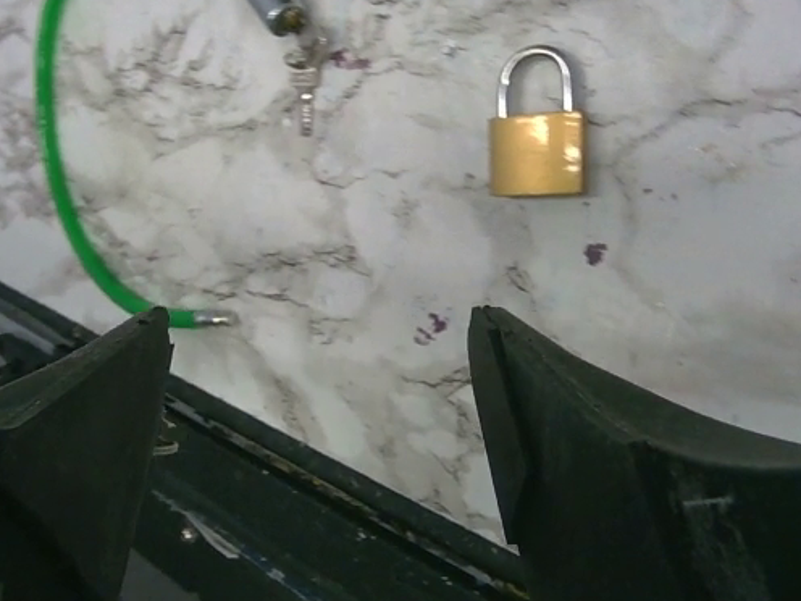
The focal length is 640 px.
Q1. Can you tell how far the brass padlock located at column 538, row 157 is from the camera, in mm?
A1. It's about 238 mm away.

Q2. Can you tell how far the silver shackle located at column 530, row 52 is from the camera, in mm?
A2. It's about 243 mm away.

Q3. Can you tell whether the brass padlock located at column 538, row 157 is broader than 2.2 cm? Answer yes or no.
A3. Yes.

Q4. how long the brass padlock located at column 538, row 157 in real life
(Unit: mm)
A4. Somewhere around 57 mm.

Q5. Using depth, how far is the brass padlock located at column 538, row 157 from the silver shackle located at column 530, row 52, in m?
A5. 0.041 m or so.

